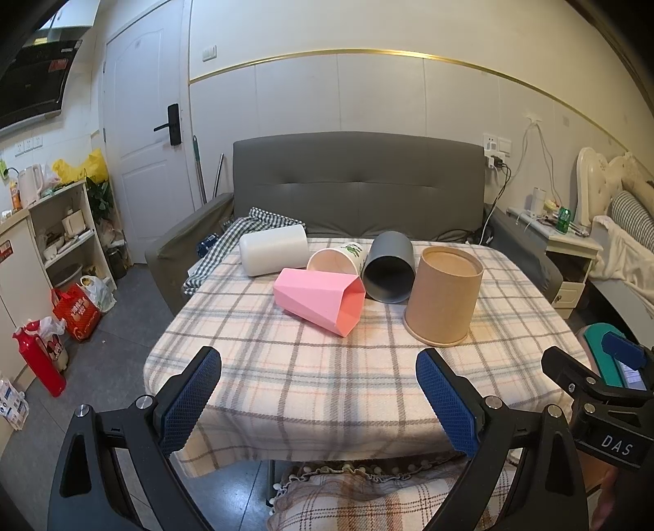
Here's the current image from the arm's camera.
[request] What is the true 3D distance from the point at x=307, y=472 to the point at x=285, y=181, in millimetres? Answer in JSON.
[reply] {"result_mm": 1034}
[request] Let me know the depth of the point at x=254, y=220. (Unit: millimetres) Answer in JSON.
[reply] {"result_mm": 1008}
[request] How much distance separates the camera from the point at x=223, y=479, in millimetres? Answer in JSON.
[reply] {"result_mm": 513}
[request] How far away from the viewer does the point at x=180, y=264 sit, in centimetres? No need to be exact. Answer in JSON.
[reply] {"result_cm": 82}
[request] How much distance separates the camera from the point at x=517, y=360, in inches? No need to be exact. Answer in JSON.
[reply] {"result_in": 8}
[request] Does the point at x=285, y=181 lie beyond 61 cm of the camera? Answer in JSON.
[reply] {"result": true}
